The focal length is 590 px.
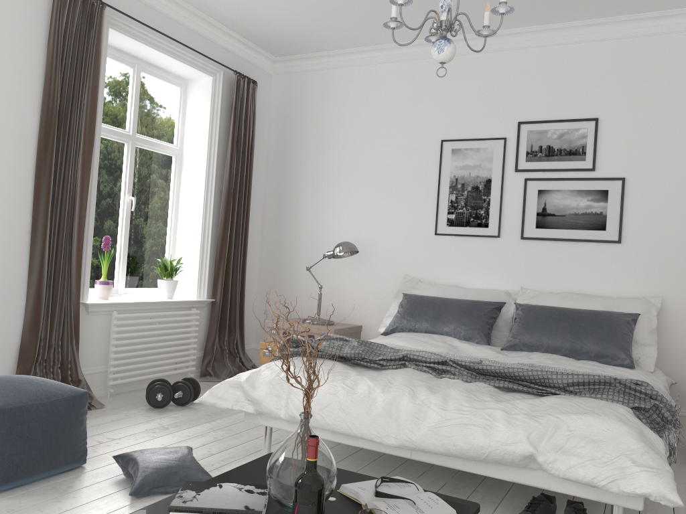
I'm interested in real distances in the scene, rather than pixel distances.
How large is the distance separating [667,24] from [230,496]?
4.38 m

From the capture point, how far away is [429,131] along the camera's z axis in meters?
5.10

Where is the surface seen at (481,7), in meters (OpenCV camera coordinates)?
(1.02, -1.84, 4.39)

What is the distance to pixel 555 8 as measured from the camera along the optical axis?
4.32 meters

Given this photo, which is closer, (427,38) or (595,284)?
(427,38)

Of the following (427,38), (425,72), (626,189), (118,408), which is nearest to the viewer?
(427,38)

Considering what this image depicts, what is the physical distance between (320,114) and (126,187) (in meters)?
1.91

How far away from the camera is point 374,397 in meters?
2.74

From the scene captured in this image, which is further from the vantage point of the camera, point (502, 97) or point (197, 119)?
point (197, 119)

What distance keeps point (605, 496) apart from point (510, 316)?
223cm

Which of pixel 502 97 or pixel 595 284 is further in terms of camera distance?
pixel 502 97

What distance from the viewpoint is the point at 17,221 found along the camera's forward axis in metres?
3.62

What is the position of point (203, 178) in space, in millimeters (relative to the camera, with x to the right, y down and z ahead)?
(-1208, -684, 5161)

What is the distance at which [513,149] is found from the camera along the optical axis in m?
4.77

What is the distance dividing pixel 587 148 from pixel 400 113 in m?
1.60

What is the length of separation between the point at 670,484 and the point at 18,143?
3.77m

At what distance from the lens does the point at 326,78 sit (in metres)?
5.60

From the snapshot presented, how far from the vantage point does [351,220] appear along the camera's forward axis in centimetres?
541

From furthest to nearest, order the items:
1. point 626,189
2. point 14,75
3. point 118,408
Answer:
1. point 626,189
2. point 118,408
3. point 14,75

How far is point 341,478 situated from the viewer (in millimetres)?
2061

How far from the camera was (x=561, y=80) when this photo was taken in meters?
4.62

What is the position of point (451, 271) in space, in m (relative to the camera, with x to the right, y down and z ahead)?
(0.91, 0.12, 4.96)

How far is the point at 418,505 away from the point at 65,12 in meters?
3.59
